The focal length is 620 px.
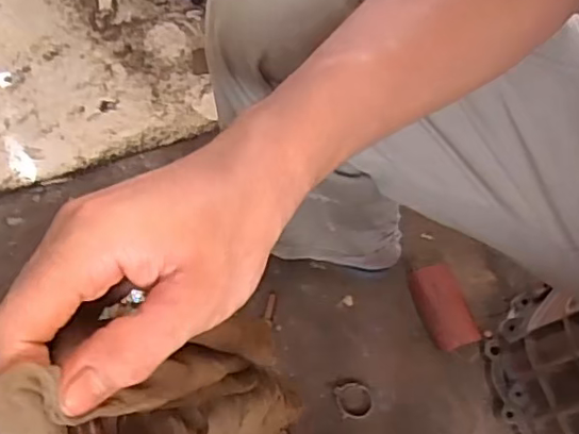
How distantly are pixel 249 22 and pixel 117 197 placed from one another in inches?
6.95

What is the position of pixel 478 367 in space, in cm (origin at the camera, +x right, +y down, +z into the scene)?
(22.6, 18.0, 74.1)

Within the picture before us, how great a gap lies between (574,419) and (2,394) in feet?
1.890

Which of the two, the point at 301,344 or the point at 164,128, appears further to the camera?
the point at 164,128

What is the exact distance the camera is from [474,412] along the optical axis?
0.725 m

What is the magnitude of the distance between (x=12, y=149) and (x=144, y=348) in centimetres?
75.2

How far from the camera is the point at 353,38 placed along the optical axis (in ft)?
0.921

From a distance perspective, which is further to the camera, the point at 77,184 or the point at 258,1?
the point at 77,184

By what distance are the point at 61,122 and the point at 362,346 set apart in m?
0.518

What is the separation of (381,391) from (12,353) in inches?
23.73

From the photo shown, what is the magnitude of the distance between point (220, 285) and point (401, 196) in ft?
0.844

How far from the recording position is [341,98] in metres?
0.266

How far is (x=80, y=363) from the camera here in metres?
0.195

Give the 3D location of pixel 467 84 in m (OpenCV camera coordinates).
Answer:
(0.089, -0.067, 0.311)

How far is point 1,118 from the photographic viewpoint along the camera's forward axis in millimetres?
874

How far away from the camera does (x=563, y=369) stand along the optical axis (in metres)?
0.602

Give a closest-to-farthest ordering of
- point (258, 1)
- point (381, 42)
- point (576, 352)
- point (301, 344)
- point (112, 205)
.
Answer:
point (112, 205), point (381, 42), point (258, 1), point (576, 352), point (301, 344)

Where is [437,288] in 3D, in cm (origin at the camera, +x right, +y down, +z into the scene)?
(17.7, 8.5, 73.8)

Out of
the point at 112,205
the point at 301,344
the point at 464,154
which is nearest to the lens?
the point at 112,205

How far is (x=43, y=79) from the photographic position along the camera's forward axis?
898 millimetres

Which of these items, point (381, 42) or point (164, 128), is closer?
point (381, 42)

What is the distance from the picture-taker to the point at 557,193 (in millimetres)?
398

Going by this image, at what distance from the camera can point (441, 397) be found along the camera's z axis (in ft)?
2.401
